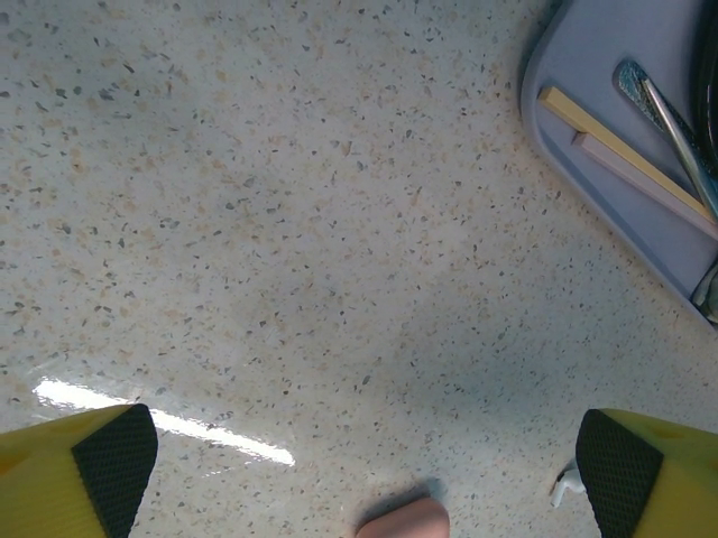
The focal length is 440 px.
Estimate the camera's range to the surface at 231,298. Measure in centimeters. 17.9 cm
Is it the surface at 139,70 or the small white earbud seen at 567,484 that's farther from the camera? the small white earbud seen at 567,484
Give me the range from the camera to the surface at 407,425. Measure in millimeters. 242 mm
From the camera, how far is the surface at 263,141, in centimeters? 16.5 cm
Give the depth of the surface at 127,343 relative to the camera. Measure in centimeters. 16.7 cm
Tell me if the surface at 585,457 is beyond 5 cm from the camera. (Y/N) Y
